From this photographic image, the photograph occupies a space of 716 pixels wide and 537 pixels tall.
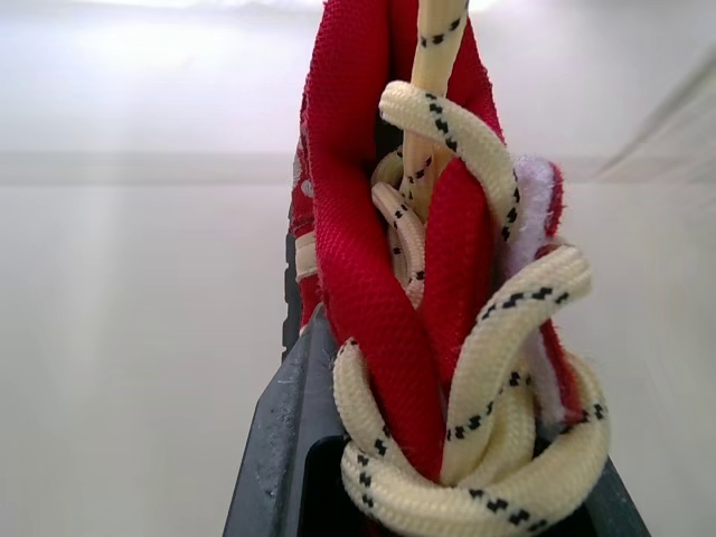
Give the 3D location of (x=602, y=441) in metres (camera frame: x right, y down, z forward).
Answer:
(0.030, 0.022, 0.055)

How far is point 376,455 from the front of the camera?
5.7 centimetres

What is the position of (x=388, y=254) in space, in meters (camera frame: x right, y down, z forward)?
(0.004, -0.002, 0.069)

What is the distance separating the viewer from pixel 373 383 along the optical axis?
0.199ft

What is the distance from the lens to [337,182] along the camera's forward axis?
2.98 inches

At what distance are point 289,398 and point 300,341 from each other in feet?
0.03

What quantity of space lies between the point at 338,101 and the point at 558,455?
6.3cm

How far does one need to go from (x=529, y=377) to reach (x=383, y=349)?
2.0 centimetres

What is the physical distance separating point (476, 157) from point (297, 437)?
0.143ft

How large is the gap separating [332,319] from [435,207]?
0.86 inches

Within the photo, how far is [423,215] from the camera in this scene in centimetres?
7.3

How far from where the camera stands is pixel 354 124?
78 millimetres

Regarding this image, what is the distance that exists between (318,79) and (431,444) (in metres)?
0.06

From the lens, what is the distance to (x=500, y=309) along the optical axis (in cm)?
5.4

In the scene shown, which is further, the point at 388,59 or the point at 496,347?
the point at 388,59

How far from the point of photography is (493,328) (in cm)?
5.4

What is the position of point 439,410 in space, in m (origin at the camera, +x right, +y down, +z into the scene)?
(0.010, 0.018, 0.058)

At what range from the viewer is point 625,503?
55 millimetres

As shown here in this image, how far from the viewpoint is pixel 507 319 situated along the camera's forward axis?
0.05m
